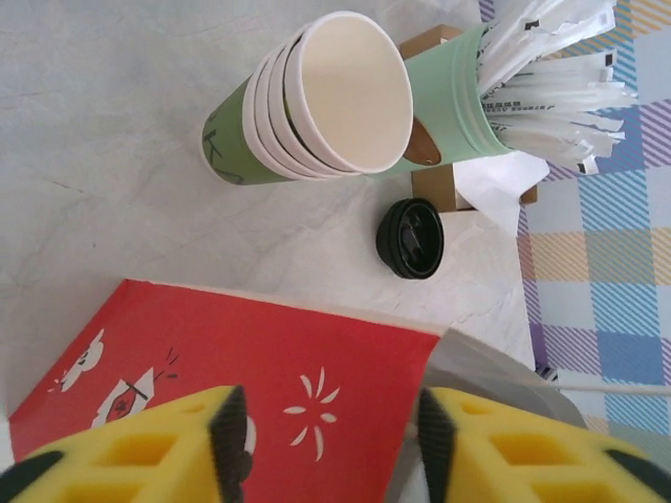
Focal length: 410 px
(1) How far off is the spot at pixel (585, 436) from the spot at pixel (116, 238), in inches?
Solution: ~11.7 inches
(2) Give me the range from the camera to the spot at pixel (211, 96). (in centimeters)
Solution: ~33.5 centimeters
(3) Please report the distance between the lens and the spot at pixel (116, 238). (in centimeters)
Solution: ~29.0 centimeters
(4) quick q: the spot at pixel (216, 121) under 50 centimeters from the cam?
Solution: Yes
